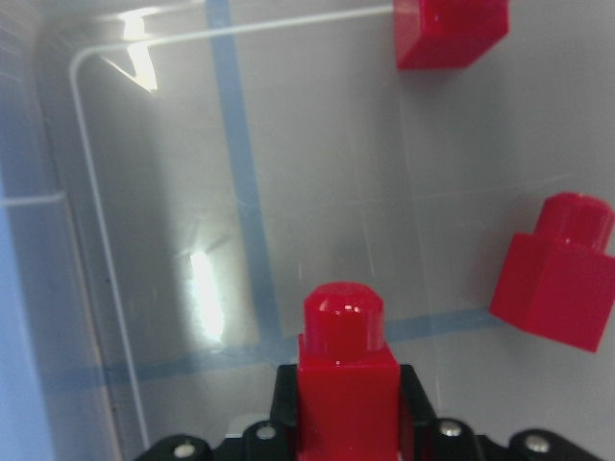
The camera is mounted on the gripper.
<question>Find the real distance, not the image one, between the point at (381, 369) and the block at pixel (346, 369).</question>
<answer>approx. 11 mm</answer>
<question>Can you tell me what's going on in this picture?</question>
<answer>A dark gripper is at a red block with a rounded peg on top, with two more red blocks nearby in a clear plastic container that has blue lines visible beneath it.</answer>
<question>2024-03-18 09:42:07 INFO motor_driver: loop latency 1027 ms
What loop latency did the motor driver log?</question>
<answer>1027 ms</answer>
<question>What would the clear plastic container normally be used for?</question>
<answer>It is normally used for holding or storing things.</answer>
